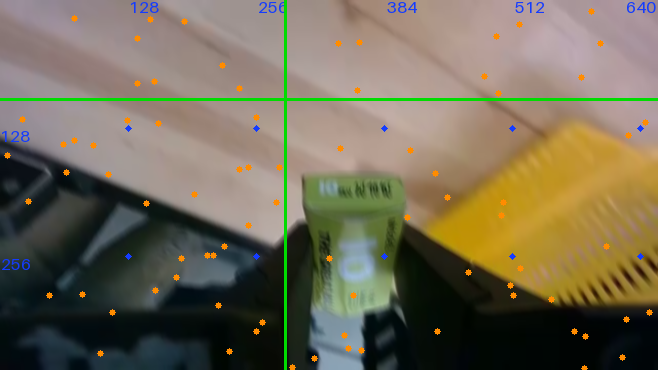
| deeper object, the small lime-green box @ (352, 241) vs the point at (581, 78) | The point at (581, 78). |
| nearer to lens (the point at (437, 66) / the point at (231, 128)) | The point at (437, 66). |
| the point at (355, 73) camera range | 194 mm. |
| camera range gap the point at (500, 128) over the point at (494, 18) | 37 mm. |
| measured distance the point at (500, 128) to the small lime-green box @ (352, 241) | 166 mm. |
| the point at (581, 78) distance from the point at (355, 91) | 128 mm. |
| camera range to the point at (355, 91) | 201 mm. |
